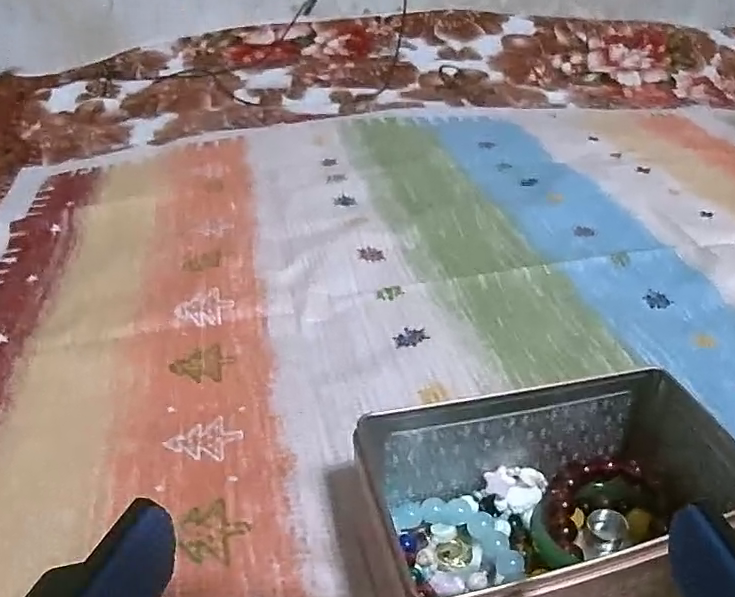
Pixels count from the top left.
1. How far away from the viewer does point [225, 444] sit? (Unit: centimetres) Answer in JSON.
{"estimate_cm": 31.1}
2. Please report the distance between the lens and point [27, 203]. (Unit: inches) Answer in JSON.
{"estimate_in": 25.0}
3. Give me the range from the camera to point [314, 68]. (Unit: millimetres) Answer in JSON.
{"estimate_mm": 979}
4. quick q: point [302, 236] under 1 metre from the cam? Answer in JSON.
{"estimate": true}
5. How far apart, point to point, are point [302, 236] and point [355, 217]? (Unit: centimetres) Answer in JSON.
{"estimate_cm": 5.7}
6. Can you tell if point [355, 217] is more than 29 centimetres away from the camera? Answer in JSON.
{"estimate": true}
